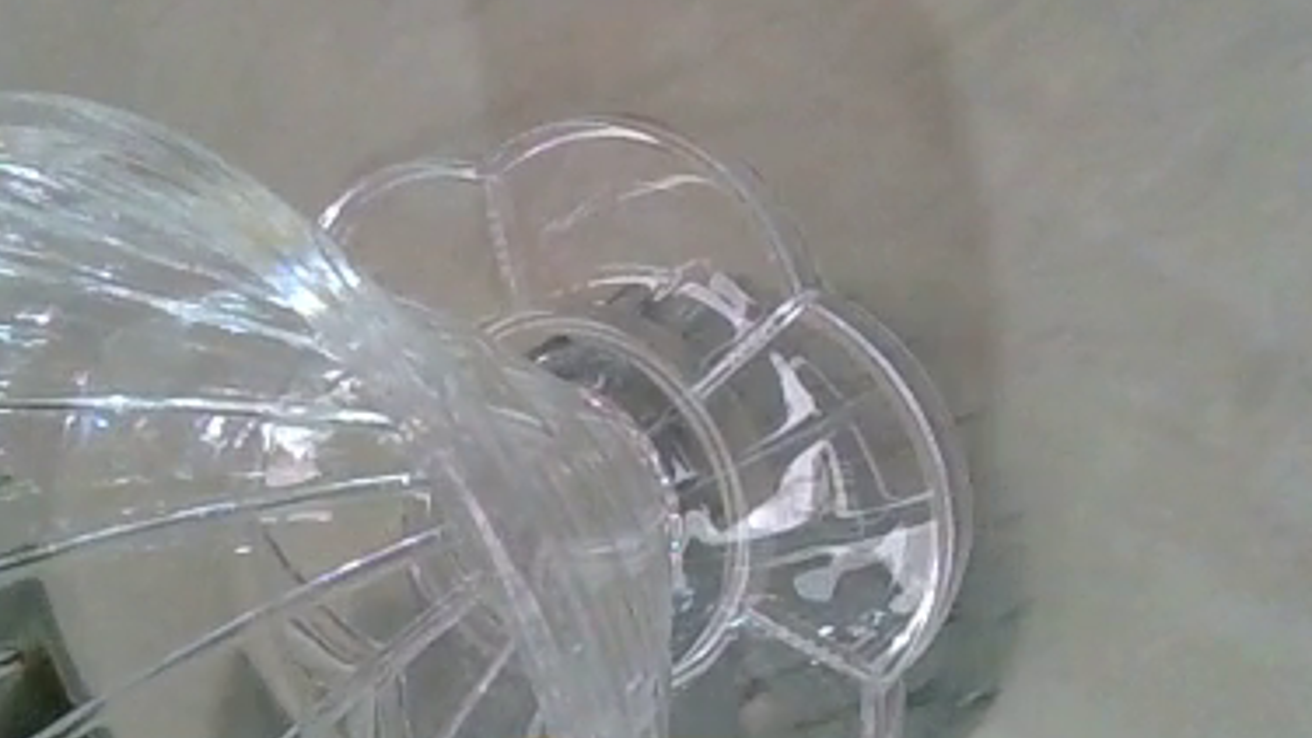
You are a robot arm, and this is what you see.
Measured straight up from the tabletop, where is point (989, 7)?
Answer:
Approximately 0.0 cm.
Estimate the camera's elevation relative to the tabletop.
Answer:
Approximately 27.3 cm.
